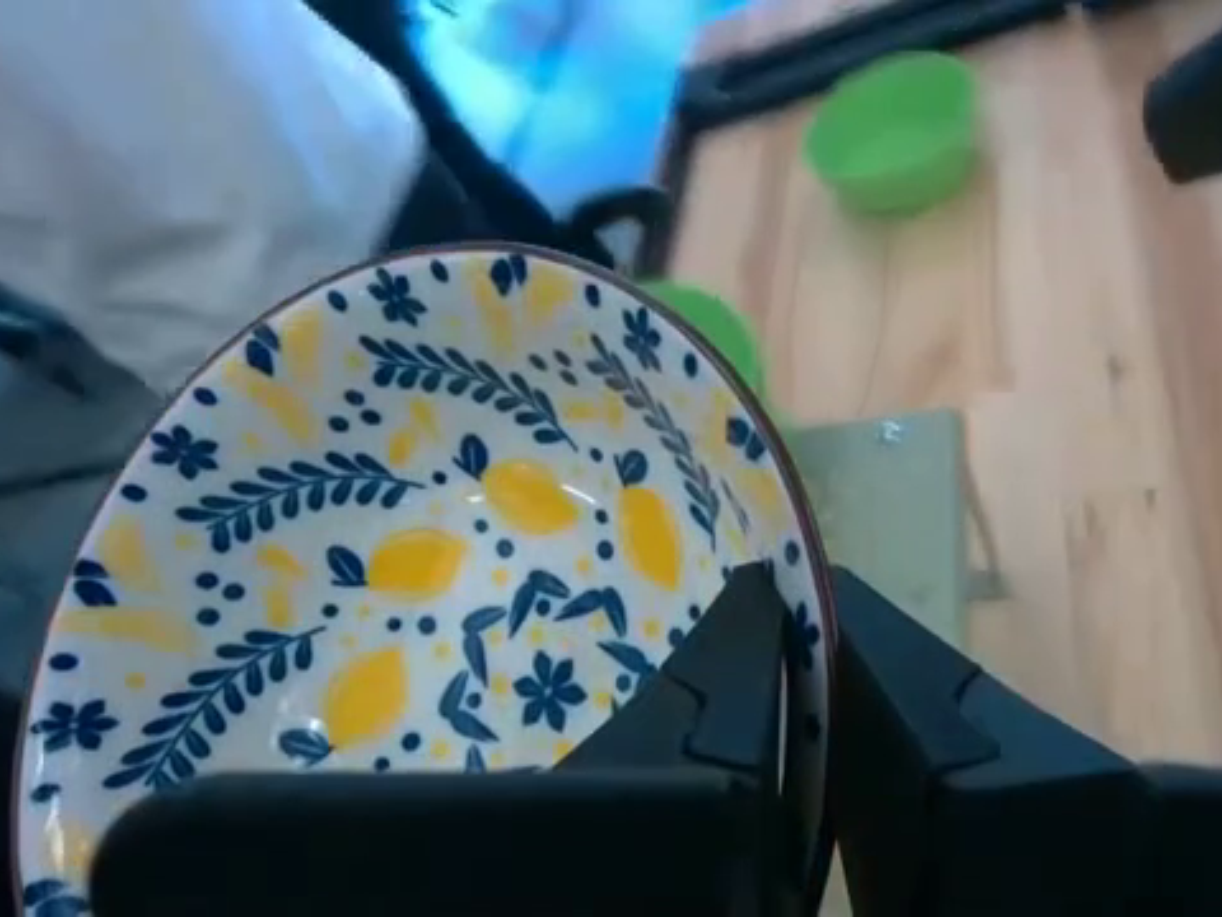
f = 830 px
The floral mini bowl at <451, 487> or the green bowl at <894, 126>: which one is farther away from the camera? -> green bowl
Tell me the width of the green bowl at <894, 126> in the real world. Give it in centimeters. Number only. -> 11.7
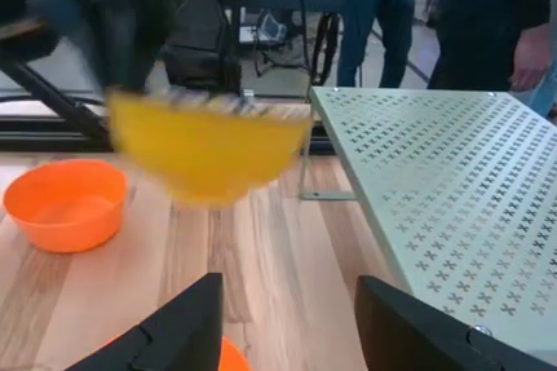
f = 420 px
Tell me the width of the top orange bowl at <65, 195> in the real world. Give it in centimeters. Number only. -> 11.4
